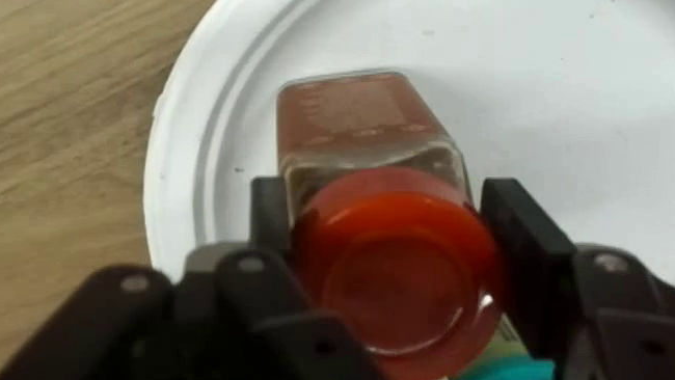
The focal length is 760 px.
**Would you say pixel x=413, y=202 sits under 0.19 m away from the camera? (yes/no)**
Yes

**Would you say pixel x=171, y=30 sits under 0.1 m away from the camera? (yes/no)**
No

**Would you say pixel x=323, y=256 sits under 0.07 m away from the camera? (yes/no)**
No

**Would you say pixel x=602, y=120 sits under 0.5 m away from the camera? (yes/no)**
Yes

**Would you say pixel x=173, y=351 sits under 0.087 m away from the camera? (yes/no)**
No

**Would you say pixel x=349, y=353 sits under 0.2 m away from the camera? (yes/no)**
Yes

